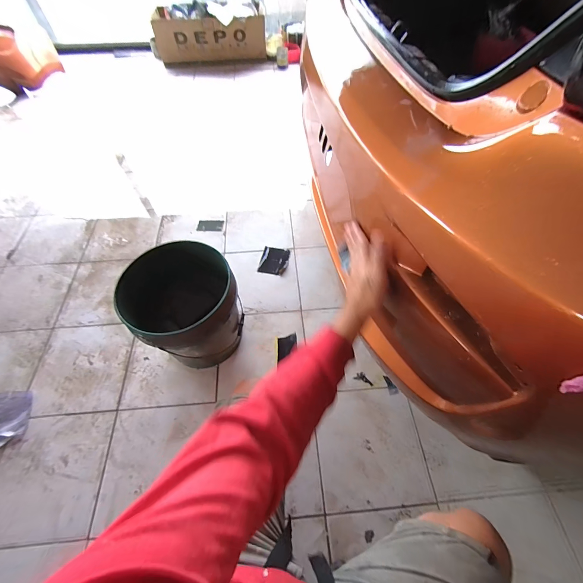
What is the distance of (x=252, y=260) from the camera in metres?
1.14

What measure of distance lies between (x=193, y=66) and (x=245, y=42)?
42.1 cm

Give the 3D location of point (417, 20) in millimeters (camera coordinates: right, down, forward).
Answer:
(405, -871, 878)

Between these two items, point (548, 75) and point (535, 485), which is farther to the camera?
point (535, 485)

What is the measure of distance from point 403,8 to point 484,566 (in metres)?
1.40

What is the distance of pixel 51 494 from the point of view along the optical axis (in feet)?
2.43

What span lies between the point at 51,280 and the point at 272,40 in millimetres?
2329

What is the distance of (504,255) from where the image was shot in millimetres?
276

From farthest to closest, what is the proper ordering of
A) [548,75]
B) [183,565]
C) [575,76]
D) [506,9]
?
[506,9] > [548,75] > [575,76] > [183,565]

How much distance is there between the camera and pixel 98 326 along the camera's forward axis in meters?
0.99

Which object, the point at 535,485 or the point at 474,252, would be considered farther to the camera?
the point at 535,485

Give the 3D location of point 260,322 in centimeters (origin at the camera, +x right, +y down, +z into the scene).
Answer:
(-11.4, 11.2, 99.9)

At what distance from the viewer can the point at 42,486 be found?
0.75 m

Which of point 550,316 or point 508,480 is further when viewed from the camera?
point 508,480

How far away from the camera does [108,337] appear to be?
974 mm

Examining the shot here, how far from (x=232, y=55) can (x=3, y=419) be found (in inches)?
99.14

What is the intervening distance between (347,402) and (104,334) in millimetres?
875

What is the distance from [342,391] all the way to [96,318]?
36.55 inches

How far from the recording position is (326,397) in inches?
15.22

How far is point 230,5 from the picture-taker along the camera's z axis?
2.00m

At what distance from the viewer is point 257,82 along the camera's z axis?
2.07m

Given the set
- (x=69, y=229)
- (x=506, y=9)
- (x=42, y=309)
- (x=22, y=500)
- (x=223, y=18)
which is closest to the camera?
(x=22, y=500)

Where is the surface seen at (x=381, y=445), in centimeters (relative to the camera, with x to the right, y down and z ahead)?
(26.1, 44.7, 79.4)
